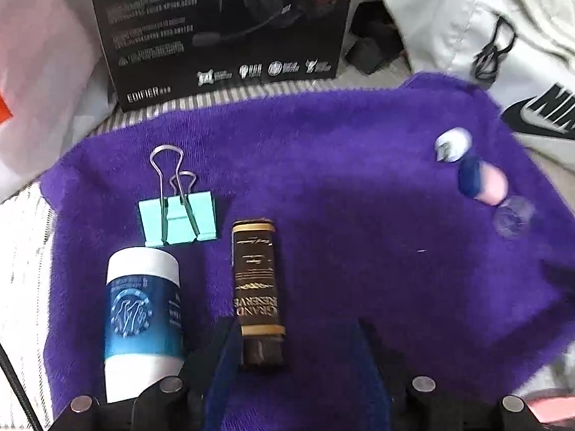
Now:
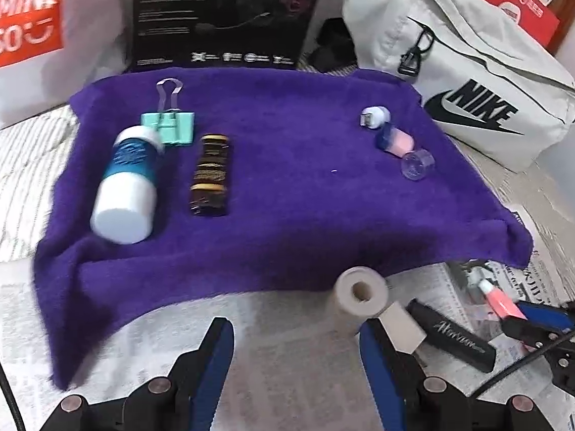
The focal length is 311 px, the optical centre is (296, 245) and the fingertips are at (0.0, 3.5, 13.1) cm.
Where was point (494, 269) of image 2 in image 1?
out of view
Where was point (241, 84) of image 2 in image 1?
[270, 122]
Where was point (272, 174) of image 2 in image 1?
[340, 278]
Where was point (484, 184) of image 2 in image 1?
out of view
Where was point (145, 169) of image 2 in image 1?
[159, 336]
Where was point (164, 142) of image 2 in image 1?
[179, 245]
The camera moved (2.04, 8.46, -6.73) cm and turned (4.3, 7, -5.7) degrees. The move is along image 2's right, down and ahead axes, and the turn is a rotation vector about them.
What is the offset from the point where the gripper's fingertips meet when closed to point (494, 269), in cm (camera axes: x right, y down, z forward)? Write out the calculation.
Match in image 1: out of view, so can't triangulate
Depth ~ 24.0 cm
Right of the camera ~ 17.9 cm
Down from the camera ~ 2.1 cm
From the fingertips = (right, down, depth) - fingertips = (17.9, 2.1, 24.0) - (0.0, 3.5, 13.1) = (17.9, -1.4, 10.9) cm
If I closed now, would that point be between the fingertips? no
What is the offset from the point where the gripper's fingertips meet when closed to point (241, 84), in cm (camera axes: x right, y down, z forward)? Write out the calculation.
Match in image 1: (270, 122)
Lens distortion: too large to triangulate
Depth ~ 26.5 cm
Right of the camera ~ -5.3 cm
Down from the camera ~ -15.4 cm
From the fingertips = (right, down, depth) - fingertips = (-5.3, -15.4, 26.5) - (0.0, 3.5, 13.1) = (-5.3, -18.9, 13.4) cm
If I closed now, would that point be between the fingertips? no
